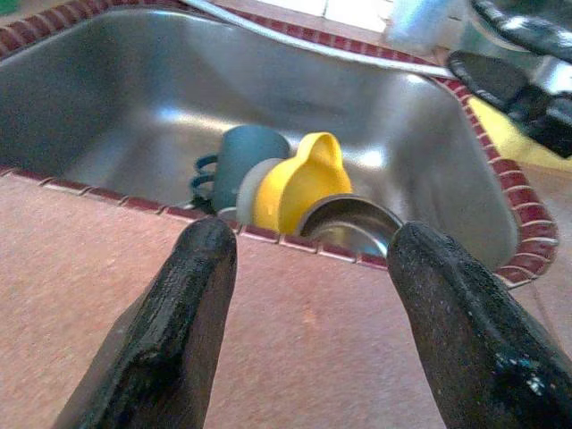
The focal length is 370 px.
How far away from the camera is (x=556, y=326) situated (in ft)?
0.56

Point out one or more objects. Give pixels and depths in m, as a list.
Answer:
- teal mug (246, 156): 0.365 m
- glossy yellow cup (299, 183): 0.331 m

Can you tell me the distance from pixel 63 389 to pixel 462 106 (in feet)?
1.28

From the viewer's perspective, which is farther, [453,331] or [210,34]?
[210,34]

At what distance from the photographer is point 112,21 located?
0.37m

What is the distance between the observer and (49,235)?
15.0cm

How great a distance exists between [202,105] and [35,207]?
0.34 metres

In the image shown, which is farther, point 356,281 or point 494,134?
point 494,134

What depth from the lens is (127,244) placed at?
0.510ft

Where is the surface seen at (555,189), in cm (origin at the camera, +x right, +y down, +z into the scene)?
(19.8, -2.0, 26.6)

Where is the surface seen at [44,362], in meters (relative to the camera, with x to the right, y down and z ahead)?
(-0.079, 0.047, 0.116)

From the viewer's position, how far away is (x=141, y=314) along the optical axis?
63 mm

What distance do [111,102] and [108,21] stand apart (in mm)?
82

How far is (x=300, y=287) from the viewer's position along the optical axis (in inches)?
6.18

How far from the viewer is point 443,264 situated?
0.261ft

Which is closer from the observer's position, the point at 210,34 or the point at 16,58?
the point at 16,58

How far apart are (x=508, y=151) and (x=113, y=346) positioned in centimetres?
31.1

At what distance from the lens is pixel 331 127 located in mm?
476
